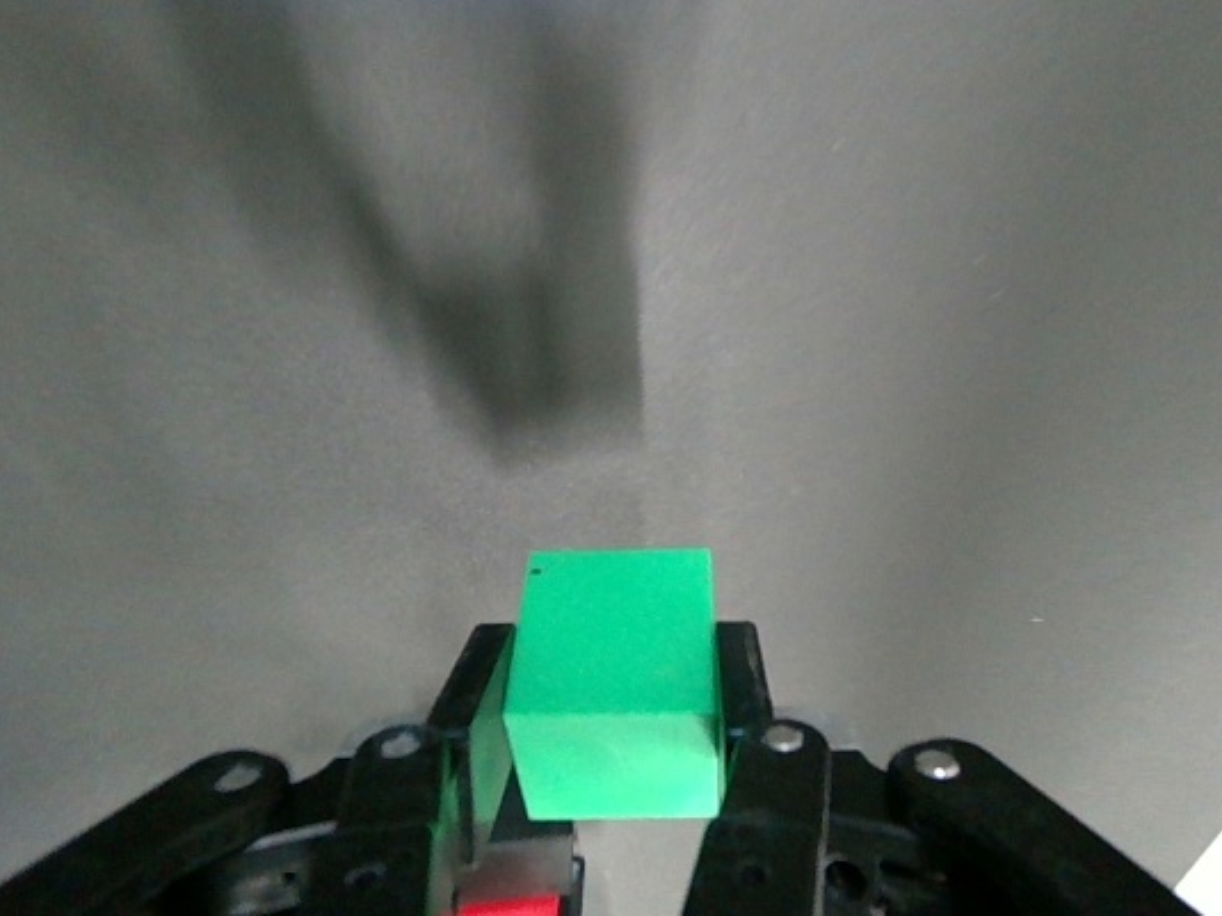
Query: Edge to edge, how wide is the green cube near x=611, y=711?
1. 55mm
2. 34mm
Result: 2. 34mm
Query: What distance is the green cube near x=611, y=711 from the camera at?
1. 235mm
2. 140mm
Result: 2. 140mm
